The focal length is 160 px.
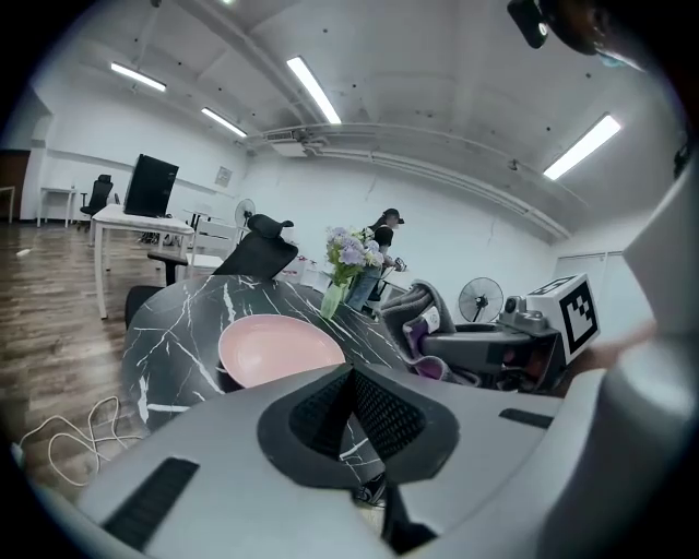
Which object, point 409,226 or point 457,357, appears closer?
point 457,357

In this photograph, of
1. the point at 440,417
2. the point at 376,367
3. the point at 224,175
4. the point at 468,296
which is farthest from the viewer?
the point at 224,175

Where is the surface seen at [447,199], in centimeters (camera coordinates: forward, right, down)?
(262.9, 185.0, -156.2)

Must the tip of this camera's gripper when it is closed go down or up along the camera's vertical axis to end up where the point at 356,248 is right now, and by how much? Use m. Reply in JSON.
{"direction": "up", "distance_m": 0.150}

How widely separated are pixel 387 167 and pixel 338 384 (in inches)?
154.22

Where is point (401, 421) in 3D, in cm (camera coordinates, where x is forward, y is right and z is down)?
(5.8, 2.3, 6.2)

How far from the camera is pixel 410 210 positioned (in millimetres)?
2867

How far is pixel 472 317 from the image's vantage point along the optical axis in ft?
7.362

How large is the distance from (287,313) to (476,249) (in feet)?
10.537

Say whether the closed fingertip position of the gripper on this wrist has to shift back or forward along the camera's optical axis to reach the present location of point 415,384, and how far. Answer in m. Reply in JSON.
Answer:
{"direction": "back", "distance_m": 0.040}

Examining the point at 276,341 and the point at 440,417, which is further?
the point at 276,341

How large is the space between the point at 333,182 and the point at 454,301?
3.505 metres

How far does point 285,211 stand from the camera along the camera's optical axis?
378.2 centimetres

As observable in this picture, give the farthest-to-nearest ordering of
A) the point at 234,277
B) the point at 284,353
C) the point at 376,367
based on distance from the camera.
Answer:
the point at 234,277 > the point at 284,353 > the point at 376,367

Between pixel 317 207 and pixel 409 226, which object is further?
pixel 317 207

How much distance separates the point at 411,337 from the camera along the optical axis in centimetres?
14.2

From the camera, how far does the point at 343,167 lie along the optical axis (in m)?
3.320

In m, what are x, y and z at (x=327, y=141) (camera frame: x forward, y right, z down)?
(2.949, -0.480, -3.109)

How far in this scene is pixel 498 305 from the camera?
80.46 inches

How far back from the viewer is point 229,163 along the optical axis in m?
3.810

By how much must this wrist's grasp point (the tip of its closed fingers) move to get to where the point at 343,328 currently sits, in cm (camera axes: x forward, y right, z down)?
(44.6, -2.7, 10.7)

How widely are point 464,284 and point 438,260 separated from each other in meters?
0.628

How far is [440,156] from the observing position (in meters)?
2.368

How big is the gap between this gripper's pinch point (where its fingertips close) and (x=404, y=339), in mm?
60

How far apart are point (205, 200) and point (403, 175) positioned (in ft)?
17.665

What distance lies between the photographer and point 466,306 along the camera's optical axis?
2349 mm

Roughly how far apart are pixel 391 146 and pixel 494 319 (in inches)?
143.55
